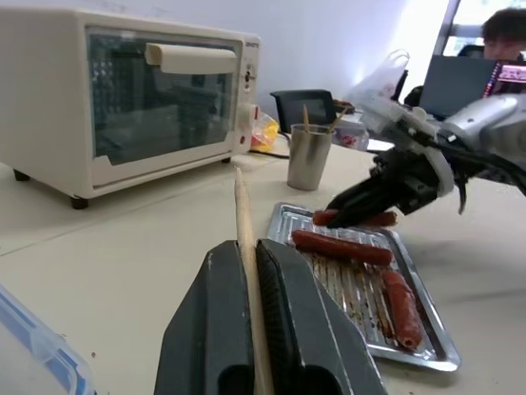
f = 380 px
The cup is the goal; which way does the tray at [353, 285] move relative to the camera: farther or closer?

farther

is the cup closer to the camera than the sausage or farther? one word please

farther

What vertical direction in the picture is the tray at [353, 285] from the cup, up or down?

down

